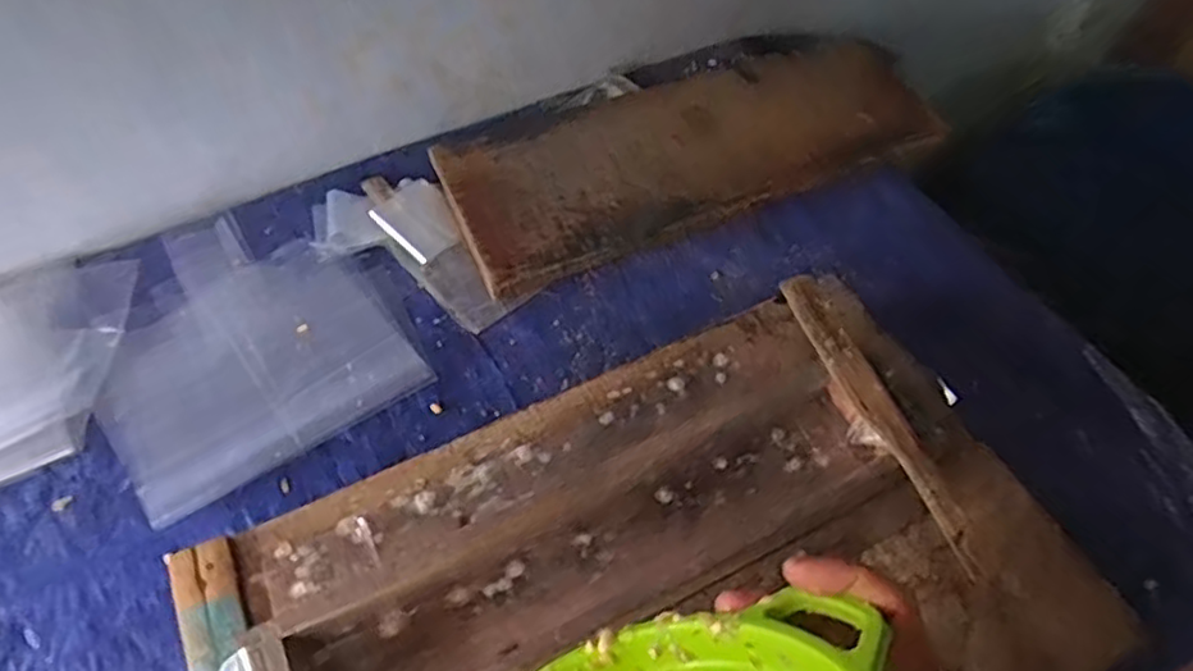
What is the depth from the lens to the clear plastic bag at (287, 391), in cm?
65.4
